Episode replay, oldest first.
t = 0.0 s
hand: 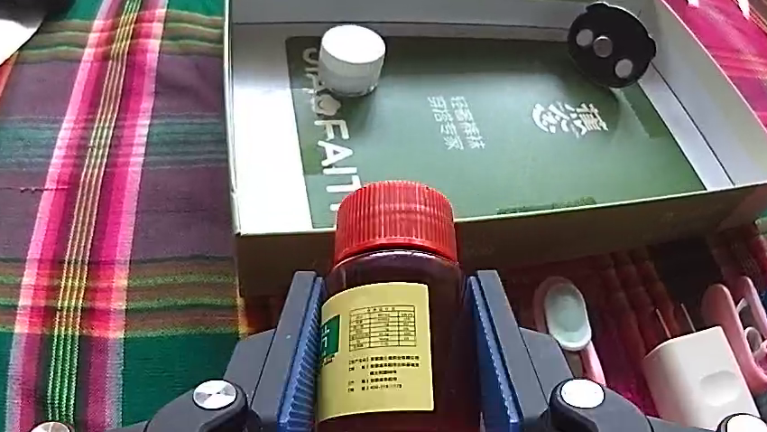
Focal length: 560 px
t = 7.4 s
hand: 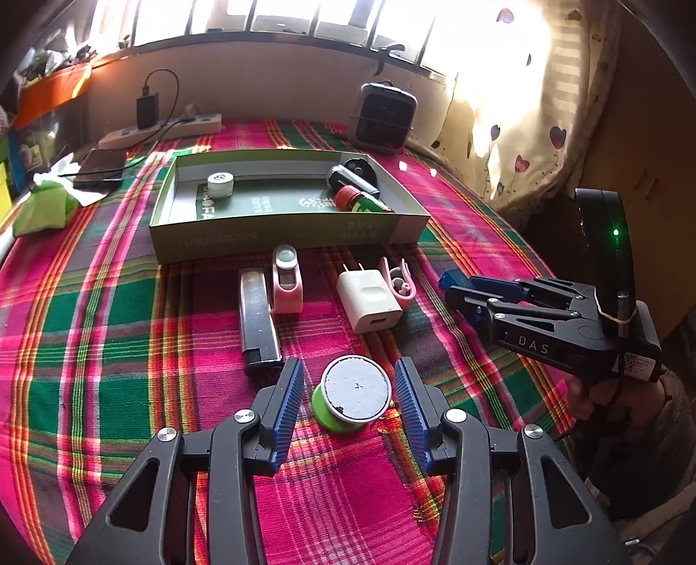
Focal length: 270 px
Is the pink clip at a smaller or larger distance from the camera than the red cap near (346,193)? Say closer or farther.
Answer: closer
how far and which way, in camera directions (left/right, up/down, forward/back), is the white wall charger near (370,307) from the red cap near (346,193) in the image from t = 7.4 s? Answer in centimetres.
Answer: right: 2cm, then down: 11cm, then back: 8cm
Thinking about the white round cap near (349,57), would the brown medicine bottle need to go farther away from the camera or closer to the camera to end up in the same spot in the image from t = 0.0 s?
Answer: farther
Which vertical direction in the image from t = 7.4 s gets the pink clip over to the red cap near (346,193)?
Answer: up
